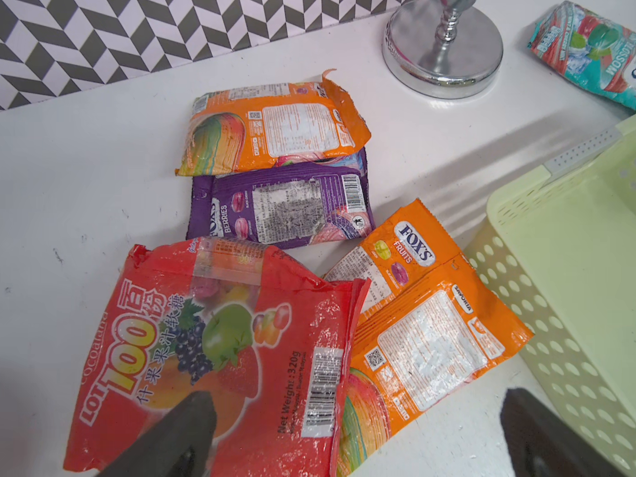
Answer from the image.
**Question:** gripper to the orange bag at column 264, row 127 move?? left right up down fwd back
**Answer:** 6.9 cm left, then 3.6 cm up, then 22.2 cm forward

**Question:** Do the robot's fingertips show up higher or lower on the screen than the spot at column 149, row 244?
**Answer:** lower

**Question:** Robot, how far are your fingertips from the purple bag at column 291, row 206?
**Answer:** 19.4 cm

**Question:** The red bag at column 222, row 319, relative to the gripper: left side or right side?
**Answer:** left

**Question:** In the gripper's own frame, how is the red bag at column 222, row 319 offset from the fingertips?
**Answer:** 8.0 cm left, then 5.9 cm down, then 9.3 cm forward

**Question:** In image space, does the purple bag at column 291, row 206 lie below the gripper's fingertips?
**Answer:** no

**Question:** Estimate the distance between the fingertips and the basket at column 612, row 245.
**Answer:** 31.7 cm

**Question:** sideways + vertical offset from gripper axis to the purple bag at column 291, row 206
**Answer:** 4.4 cm left, then 2.3 cm down

